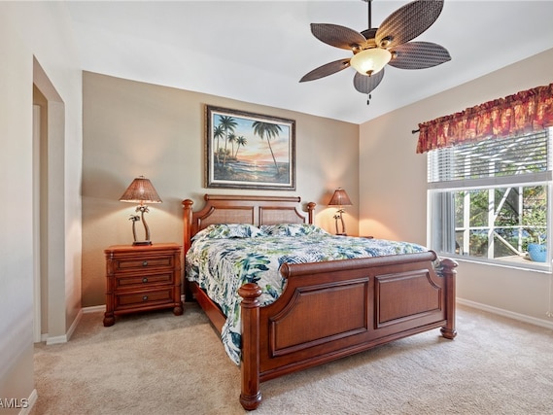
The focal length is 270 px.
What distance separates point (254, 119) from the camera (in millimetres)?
3999

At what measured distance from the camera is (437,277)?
7.85ft

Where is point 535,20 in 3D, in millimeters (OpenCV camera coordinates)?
(2310, -1668, 2455)

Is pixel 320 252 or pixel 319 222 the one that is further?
pixel 319 222

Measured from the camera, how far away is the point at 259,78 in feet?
11.5

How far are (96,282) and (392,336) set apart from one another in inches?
124

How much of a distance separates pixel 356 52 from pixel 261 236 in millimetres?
2227

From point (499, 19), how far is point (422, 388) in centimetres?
313

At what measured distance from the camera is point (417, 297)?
7.45 feet

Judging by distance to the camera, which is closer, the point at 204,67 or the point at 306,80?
the point at 306,80

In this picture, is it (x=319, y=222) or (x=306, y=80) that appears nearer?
(x=306, y=80)

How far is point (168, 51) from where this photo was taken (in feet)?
9.71

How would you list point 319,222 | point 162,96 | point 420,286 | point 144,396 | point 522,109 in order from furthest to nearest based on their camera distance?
1. point 319,222
2. point 162,96
3. point 522,109
4. point 420,286
5. point 144,396

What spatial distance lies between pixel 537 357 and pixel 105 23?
468cm

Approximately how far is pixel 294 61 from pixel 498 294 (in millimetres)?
3539

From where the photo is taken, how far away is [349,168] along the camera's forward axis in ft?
16.1

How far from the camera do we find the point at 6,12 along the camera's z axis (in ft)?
4.44

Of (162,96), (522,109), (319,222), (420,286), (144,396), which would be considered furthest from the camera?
(319,222)

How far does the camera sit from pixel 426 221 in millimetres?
3843

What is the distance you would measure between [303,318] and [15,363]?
62.4 inches

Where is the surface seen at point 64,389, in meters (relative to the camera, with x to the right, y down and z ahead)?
(-1.35, 1.15, 1.69)

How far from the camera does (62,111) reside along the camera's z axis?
2367 millimetres

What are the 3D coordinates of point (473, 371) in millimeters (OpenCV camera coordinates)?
(1385, 1154, 1922)
